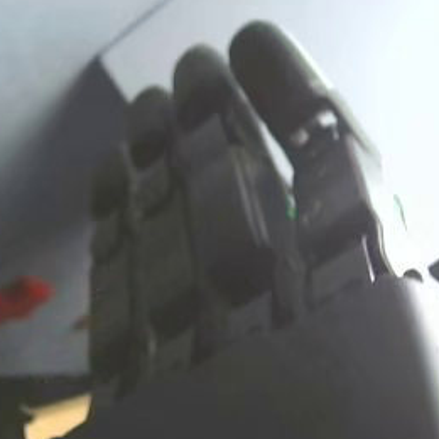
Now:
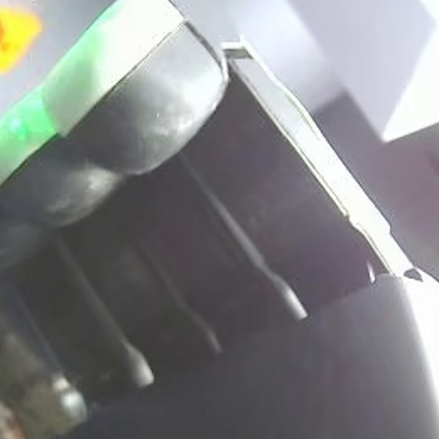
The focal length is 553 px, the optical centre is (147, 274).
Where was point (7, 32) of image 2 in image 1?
out of view
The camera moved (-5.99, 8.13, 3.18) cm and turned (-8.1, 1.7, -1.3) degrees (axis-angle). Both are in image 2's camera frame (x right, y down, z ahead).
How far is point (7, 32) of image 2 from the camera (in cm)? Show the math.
In image 1: out of view, so can't triangulate
Depth ≈ 32.6 cm
